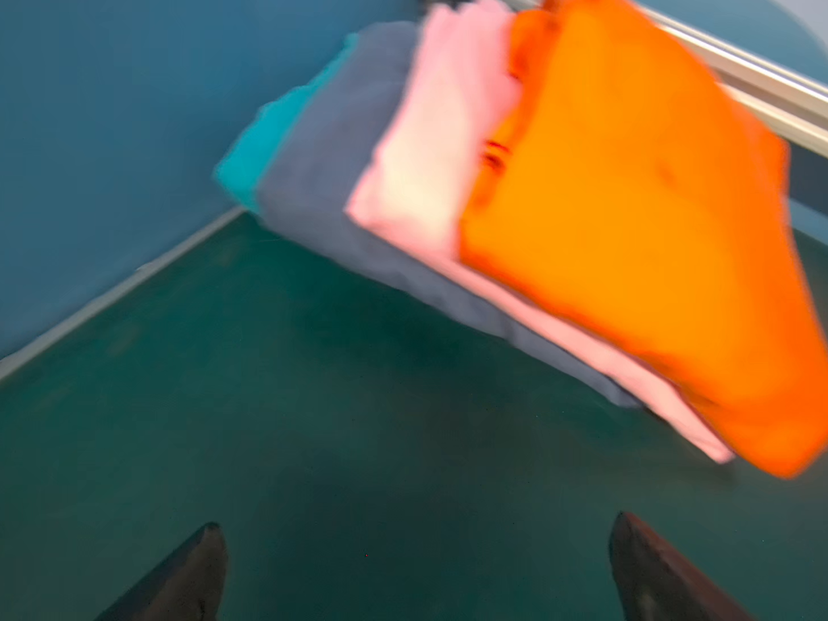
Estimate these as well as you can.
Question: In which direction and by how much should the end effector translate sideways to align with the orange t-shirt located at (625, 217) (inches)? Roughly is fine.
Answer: Maybe 3 inches right.

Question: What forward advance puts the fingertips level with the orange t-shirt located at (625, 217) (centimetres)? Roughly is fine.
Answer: 7 centimetres or so.

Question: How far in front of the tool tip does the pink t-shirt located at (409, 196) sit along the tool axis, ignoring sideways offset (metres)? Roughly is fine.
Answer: 0.08 metres from the fingertips.

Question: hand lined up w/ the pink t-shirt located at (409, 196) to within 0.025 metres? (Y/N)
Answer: N

